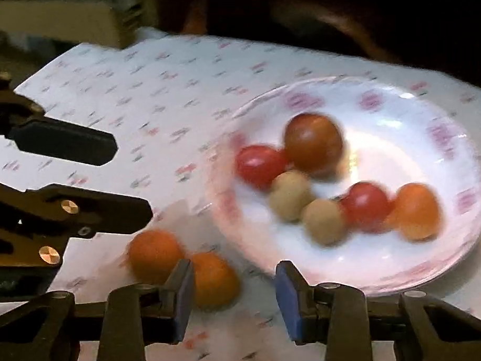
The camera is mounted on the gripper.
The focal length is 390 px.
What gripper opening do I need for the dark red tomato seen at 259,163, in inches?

roughly 1.1 inches

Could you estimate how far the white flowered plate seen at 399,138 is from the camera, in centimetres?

roughly 27.1 centimetres

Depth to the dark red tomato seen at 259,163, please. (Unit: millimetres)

roughly 240 millimetres

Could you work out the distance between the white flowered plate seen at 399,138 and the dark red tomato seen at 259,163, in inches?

roughly 4.4 inches

